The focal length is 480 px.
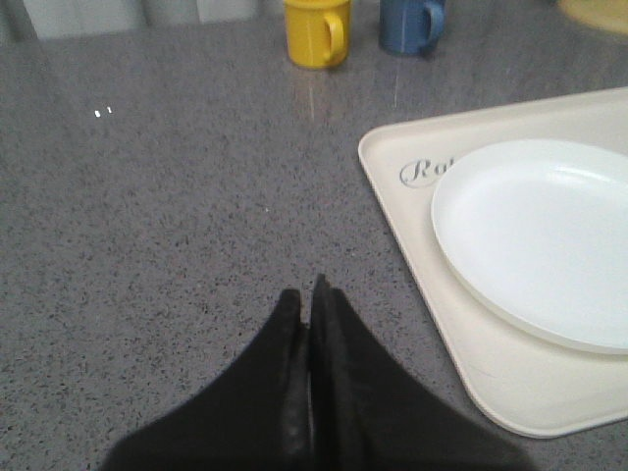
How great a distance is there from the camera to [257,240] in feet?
1.141

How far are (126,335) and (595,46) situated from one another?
0.570 m

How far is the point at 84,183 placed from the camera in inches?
15.83

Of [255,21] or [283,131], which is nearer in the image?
[283,131]

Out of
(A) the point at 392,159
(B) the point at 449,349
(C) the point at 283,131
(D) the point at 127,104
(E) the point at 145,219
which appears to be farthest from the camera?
(D) the point at 127,104

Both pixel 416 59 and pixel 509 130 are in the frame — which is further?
pixel 416 59

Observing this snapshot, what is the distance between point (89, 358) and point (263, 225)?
142mm

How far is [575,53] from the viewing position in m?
0.543

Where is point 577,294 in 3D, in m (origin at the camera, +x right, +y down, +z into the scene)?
(0.162, 0.050, 0.299)

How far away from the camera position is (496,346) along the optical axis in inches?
10.94

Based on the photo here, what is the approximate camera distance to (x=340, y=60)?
539 mm

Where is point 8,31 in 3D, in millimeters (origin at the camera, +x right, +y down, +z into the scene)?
(-384, -228, 606)

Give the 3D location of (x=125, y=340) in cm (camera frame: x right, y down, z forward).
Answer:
(-11.4, 7.6, 29.1)

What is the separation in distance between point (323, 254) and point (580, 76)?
1.192 feet

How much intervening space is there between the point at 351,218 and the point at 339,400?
0.288 metres

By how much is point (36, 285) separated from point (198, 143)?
179 mm

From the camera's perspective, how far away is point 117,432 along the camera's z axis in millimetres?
251

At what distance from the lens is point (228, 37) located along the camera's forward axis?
1.983 feet

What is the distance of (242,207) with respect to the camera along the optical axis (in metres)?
0.375

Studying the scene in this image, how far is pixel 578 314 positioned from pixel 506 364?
5.9 cm

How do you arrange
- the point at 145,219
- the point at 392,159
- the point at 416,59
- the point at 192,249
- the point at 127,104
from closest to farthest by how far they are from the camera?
the point at 192,249, the point at 145,219, the point at 392,159, the point at 127,104, the point at 416,59

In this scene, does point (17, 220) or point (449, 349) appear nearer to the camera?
point (449, 349)

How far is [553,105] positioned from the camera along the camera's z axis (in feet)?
1.460
